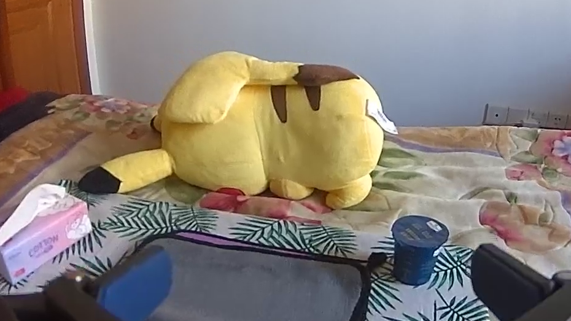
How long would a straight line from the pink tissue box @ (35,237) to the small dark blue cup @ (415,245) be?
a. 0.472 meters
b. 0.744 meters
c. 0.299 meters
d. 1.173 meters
a.
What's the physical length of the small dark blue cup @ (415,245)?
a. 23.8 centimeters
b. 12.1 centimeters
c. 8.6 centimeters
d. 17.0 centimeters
c.
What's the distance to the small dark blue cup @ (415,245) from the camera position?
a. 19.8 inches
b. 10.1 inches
a.
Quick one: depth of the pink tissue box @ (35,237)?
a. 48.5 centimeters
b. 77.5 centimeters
a.
